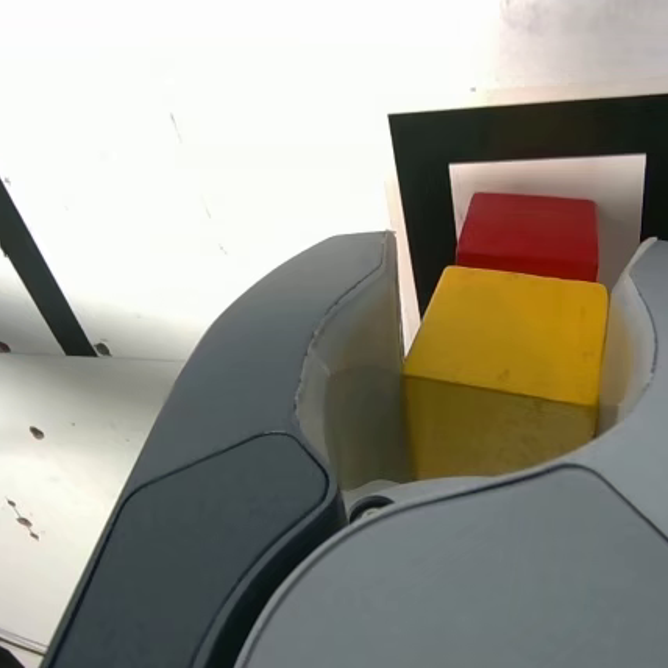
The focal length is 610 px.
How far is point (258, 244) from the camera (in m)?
0.239
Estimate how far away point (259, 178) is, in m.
0.222
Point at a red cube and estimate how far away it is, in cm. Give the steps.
Location: (529, 234)
Opposite edges: (462, 227), (598, 241)
Size in the image = √((598 − 462)² + (241 − 227)²) = 137 px
Physical size ≈ 4.0 cm
Distance = focal length × physical size / size in the image = 610 × 4.0 / 137 = 17.8 cm
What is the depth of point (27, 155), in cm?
24.2
